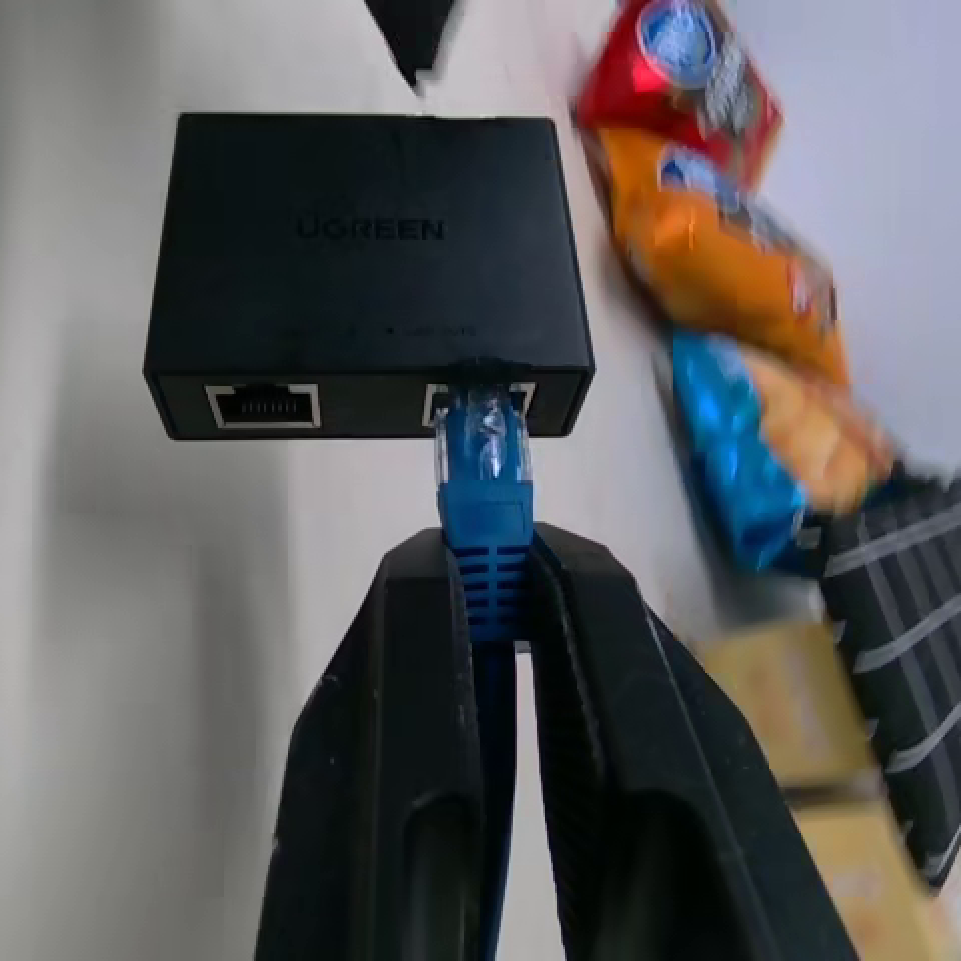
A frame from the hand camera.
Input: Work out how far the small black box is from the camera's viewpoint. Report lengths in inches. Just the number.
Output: 4.1
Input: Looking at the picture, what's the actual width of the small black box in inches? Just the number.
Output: 2.2
